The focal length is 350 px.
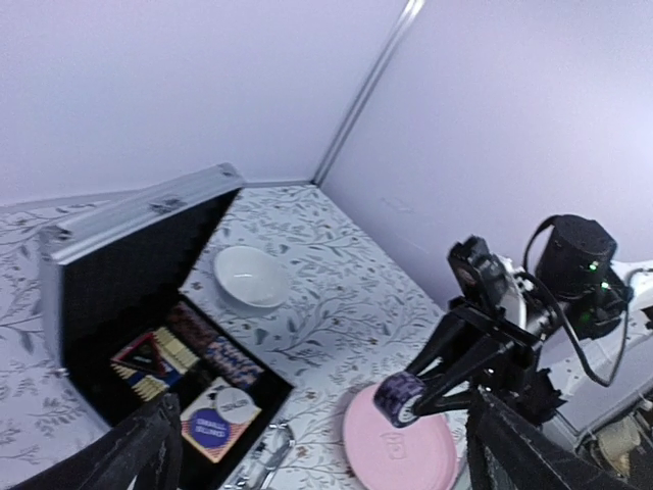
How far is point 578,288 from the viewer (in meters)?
0.243

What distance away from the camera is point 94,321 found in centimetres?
29.2

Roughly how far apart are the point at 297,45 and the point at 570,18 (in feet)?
2.006

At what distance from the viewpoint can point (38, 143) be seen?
0.411 m

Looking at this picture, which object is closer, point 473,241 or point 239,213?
point 473,241

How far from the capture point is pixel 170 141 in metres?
0.605

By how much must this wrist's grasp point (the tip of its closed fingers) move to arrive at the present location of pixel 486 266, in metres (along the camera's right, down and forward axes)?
(0.110, -0.034, 0.125)

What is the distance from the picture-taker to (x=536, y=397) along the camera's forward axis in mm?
473

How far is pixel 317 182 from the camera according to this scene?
1023 mm

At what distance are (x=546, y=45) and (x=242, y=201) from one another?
767mm

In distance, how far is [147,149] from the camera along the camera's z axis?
1.900 feet

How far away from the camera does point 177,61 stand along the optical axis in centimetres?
49.8

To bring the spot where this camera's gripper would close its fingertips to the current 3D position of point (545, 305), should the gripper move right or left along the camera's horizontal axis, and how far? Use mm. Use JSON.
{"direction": "right", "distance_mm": 200}

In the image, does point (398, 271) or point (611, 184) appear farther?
point (398, 271)

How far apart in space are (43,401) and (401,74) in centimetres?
96.1

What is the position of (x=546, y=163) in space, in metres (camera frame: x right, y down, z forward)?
(0.480, -0.165, 0.631)

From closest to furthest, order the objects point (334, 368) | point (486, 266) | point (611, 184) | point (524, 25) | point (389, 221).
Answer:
point (486, 266)
point (334, 368)
point (611, 184)
point (524, 25)
point (389, 221)

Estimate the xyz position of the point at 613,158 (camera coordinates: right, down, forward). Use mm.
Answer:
(599, -168, 530)

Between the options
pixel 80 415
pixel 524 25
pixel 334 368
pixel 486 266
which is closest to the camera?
pixel 486 266

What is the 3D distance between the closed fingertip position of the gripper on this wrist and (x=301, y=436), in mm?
362

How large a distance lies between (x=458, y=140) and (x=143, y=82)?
673 millimetres

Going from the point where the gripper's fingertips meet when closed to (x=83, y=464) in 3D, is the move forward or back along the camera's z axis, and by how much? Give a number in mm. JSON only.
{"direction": "back", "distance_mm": 43}

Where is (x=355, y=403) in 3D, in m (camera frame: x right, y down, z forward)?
(0.044, 0.224, 0.441)

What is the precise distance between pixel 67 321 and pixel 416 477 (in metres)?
0.468

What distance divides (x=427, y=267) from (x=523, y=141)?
0.394 metres

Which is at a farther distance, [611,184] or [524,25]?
[524,25]

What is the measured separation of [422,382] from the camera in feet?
0.786
